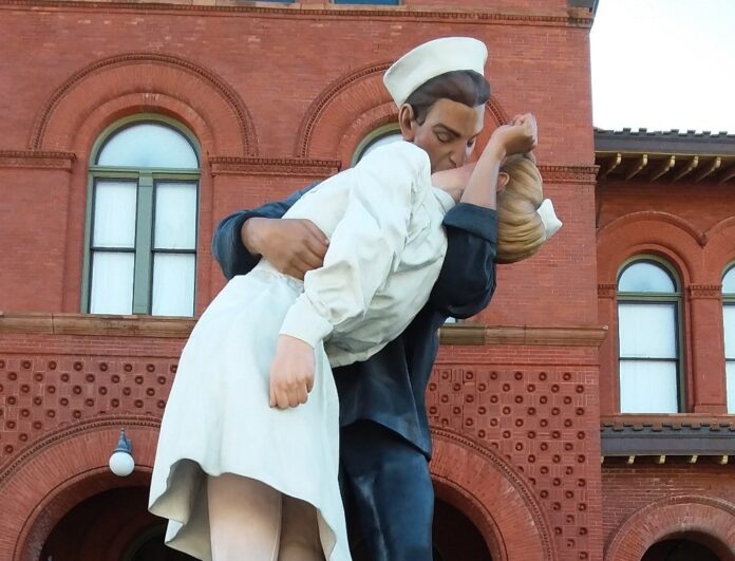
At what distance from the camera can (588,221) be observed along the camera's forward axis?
17.6m

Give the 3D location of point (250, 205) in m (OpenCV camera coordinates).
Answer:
(-1.36, -0.87, 17.11)

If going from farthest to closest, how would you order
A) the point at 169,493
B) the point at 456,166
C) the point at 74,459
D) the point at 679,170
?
1. the point at 679,170
2. the point at 74,459
3. the point at 456,166
4. the point at 169,493

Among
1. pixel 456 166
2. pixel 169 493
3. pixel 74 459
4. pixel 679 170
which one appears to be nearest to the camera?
pixel 169 493

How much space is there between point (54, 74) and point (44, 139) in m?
0.86

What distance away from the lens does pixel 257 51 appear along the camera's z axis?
17859 millimetres

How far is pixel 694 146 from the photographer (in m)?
19.9

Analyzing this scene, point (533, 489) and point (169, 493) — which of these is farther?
point (533, 489)

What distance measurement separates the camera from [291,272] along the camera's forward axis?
395 cm

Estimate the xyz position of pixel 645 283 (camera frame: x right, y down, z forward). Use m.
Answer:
(3.92, 0.04, 20.67)

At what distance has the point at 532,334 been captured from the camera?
56.0ft

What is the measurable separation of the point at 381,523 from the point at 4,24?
1509cm

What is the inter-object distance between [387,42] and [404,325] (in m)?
14.2

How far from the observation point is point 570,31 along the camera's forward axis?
59.5 ft

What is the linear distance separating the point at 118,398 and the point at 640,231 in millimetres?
8012

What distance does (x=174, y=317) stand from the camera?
55.0 feet

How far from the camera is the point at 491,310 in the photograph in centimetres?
1712

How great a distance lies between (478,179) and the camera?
13.4 ft

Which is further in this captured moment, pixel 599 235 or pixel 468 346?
pixel 599 235

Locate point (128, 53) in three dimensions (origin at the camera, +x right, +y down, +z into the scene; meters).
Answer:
(-2.88, -2.74, 17.67)

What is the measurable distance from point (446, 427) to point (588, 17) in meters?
5.43

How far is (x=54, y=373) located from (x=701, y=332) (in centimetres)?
884

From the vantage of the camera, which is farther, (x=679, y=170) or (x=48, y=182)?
(x=679, y=170)
